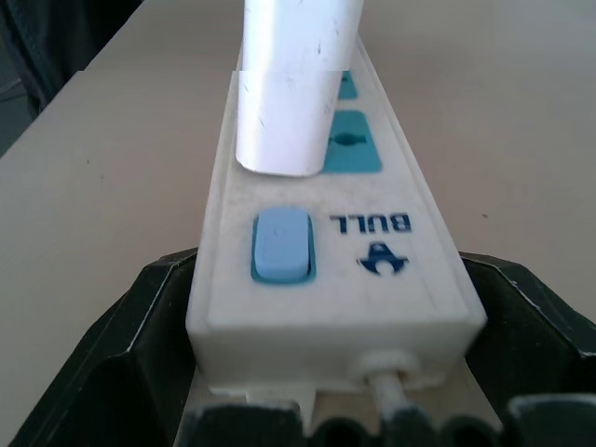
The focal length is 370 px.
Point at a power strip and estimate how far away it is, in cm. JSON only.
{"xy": [386, 300], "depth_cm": 6.8}
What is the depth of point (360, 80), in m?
0.13
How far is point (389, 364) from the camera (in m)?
0.07
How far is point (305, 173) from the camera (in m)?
0.09
